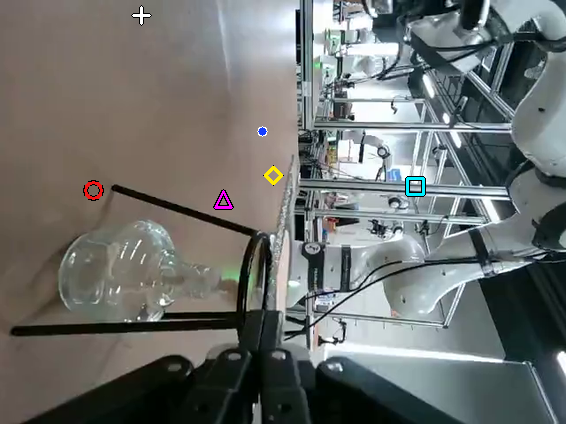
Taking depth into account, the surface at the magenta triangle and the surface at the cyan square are 127 cm apart.
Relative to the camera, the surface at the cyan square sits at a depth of 158 cm.
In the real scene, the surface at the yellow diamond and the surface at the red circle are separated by 69 cm, point to point.
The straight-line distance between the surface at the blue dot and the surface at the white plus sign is 48 cm.
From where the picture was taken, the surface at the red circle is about 25 cm away.
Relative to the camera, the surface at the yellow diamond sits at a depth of 92 cm.
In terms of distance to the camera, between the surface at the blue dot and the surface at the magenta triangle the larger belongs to the surface at the blue dot.
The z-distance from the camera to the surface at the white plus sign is 29 cm.
